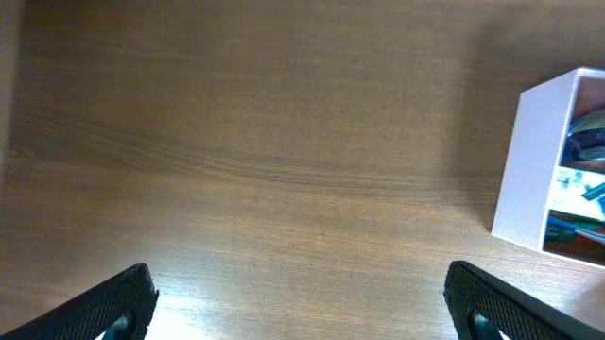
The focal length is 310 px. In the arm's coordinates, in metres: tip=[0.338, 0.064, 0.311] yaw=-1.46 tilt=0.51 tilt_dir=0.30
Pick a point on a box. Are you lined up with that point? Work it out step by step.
Box: pixel (551, 112)
Spot straight below the gripper: (327, 205)
Gap right in the image ≈ 0.241 m
Gap up in the image ≈ 0.108 m
Image right, in the arm's axes = (cos(yaw), sin(yaw)) = (cos(-1.46), sin(-1.46)) = (0.111, -0.994)
Image up, in the arm's axes = (-sin(yaw), cos(yaw)) = (0.994, 0.111)
Move = gap right × image right + gap up × image up = 0.241 × (0.111, -0.994) + 0.108 × (0.994, 0.111) = (0.134, -0.228) m
New position = tip + move = (0.338, 0.064) + (0.134, -0.228) = (0.472, -0.164) m
Distance to move = √(0.134² + (-0.228)²) = 0.264 m
Lined up (within 0.02 m)? 0.264 ≥ 0.02, so no
